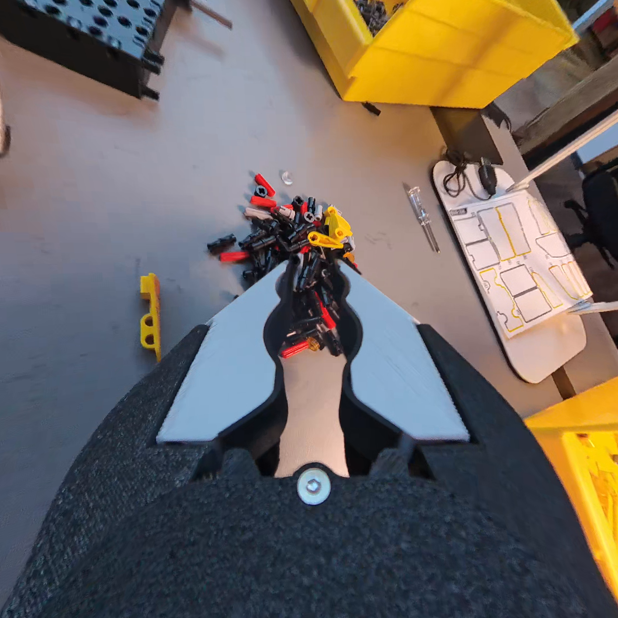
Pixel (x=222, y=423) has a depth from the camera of 7 cm.
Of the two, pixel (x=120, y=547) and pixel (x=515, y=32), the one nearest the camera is pixel (x=120, y=547).
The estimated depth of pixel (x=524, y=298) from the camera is 27 cm.
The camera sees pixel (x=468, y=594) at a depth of 4 cm.
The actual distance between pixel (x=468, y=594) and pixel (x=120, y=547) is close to 5 cm.
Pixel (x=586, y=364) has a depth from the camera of 32 cm.
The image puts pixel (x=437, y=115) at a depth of 32 cm.
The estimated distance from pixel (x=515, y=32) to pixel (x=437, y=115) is 9 cm.
